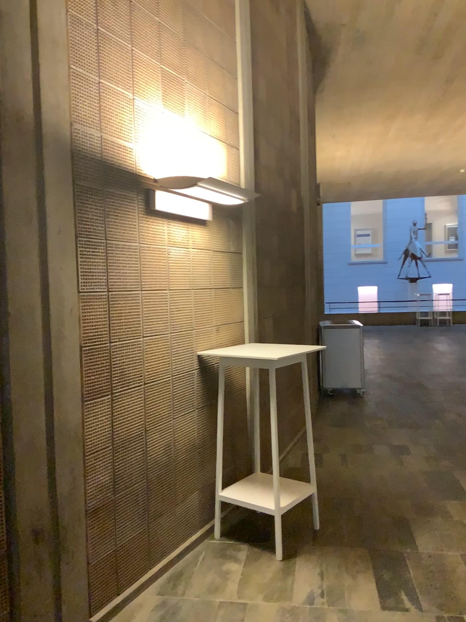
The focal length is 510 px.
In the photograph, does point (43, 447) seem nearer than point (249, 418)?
Yes

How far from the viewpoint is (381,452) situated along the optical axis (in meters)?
4.74

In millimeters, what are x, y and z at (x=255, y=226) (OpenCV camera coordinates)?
(190, -648, 4270)

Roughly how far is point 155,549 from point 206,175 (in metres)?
2.29

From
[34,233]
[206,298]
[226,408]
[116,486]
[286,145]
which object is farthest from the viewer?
[286,145]

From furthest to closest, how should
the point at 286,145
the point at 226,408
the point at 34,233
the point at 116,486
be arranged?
the point at 286,145 > the point at 226,408 > the point at 116,486 > the point at 34,233

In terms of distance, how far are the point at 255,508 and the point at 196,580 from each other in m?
0.49

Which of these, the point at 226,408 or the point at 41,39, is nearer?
the point at 41,39

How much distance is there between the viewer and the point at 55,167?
221 centimetres

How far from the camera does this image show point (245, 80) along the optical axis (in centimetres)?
394

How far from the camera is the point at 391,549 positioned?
3035mm

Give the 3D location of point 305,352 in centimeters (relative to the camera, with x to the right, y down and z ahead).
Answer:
(47, 31, 329)

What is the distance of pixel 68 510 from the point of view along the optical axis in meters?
2.25

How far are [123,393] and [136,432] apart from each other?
24 centimetres

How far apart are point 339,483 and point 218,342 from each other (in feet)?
5.07

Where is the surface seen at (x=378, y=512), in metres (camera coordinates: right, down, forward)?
(1.00, 1.42, 3.51)

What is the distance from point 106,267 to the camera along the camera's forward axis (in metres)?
2.53

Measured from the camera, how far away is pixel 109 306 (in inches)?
100

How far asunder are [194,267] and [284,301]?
1519 mm

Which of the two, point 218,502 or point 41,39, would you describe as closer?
point 41,39

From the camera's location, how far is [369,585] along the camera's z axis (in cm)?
268

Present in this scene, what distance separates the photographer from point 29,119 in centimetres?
209

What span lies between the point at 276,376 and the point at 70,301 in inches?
56.1
